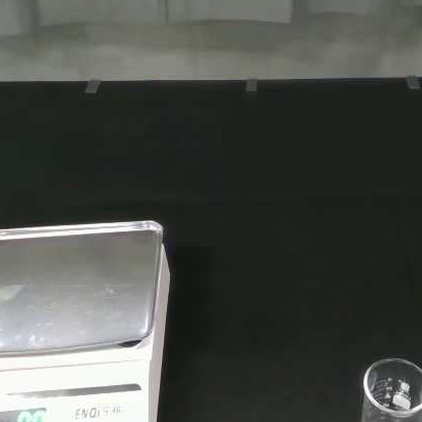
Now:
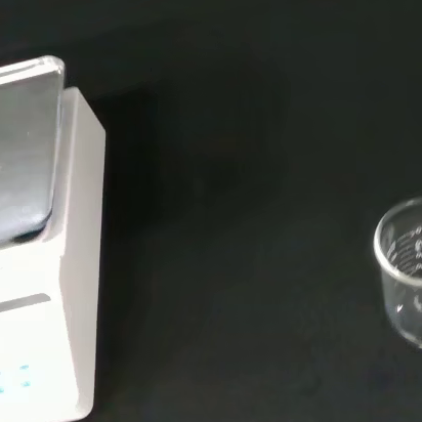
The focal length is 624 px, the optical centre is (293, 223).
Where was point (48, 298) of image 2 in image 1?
[139, 388]
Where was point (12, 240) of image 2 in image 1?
[119, 344]
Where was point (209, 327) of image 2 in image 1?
out of view
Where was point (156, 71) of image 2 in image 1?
[208, 235]
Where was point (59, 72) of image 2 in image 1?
[157, 232]
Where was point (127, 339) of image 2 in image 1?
out of view
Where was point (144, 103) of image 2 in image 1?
[198, 258]
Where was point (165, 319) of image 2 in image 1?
[205, 416]
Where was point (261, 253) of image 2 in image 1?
[276, 380]
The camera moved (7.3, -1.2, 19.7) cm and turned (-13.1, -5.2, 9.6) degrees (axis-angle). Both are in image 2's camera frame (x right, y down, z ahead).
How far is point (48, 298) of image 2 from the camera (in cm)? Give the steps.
In image 1: (139, 388)
Lens distortion: small
Without the rotation = (139, 388) rotated by (13.1, 5.2, -9.6) degrees = (219, 258)
Parallax in x = 219 − 48 = 171 px
Pixels from centre = 219 − 293 = -74 px
Depth = (focal length × move right − pixels from centre × move ahead) ÷ parallax = (624 × 7.3 − (-74) × 19.7) ÷ 171 = (4555.2 − (-1457.8)) ÷ 171 = 6013 ÷ 171 = 35.2 cm
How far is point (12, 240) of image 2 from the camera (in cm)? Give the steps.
In image 1: (119, 344)
Lens distortion: small
Without the rotation = (119, 344) rotated by (13.1, 5.2, -9.6) degrees = (192, 221)
Parallax in x = 192 − 12 = 180 px
Pixels from centre = 192 − 293 = -101 px
Depth = (focal length × move right − pixels from centre × move ahead) ÷ parallax = (624 × 7.3 − (-101) × 19.7) ÷ 180 = (4555.2 − (-1989.7)) ÷ 180 = 6544.9 ÷ 180 = 36.4 cm
